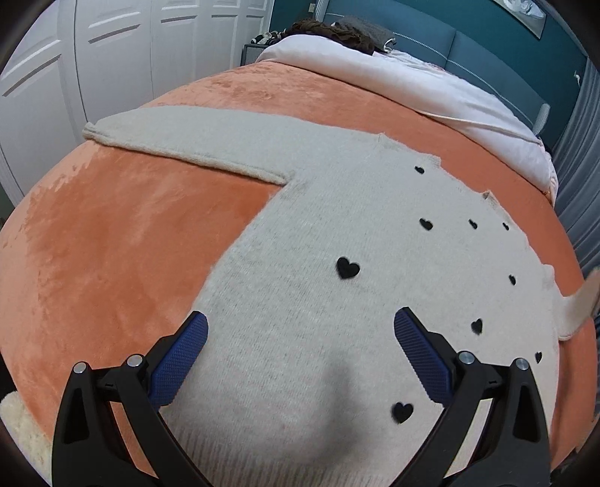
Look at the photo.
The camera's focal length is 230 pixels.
Report the depth value at the surface at <152, 261>.
A) 351 mm B) 166 mm
B) 166 mm

Check which of the surface at <269, 161> and the surface at <383, 95> is farther from the camera.
A) the surface at <383, 95> B) the surface at <269, 161>
A) the surface at <383, 95>

What distance is the surface at <317, 76> from the camera at?
A) 1179 mm B) 627 mm C) 333 mm
B) 627 mm

